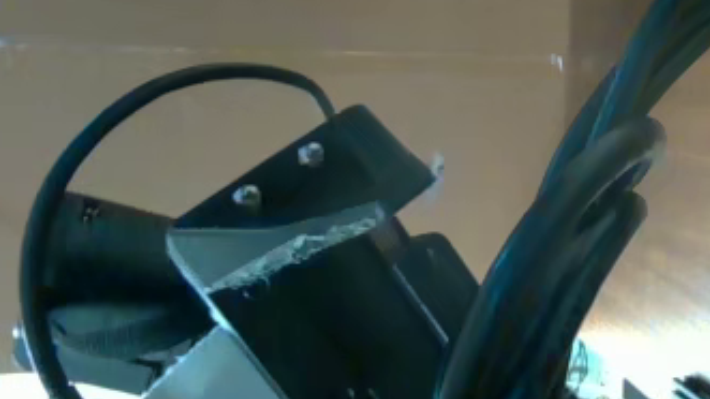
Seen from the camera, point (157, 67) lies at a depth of 93 centimeters.
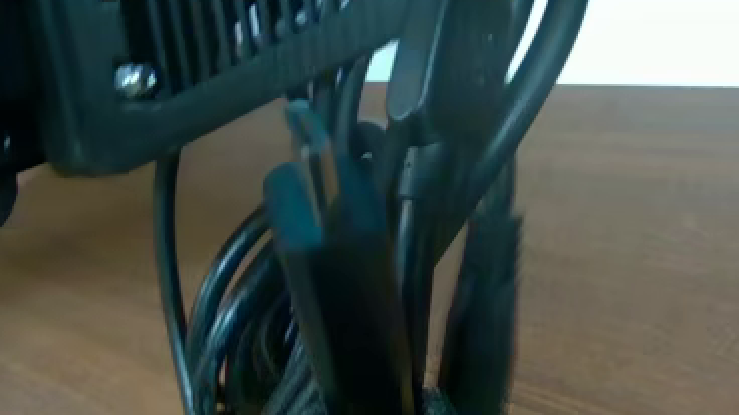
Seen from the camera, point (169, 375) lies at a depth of 57 centimeters.
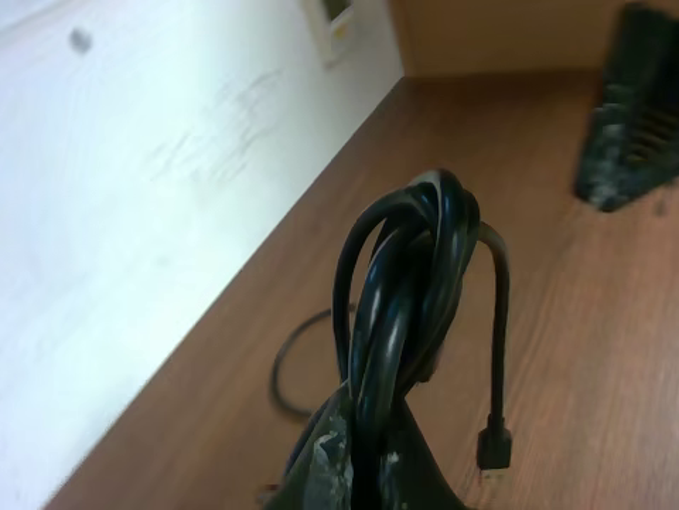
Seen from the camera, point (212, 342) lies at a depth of 59 centimeters.
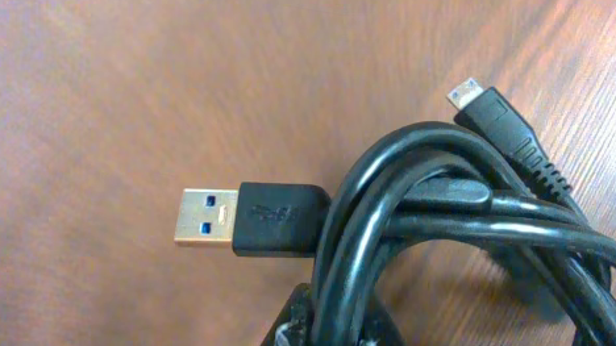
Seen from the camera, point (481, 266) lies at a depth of 16 centimeters.
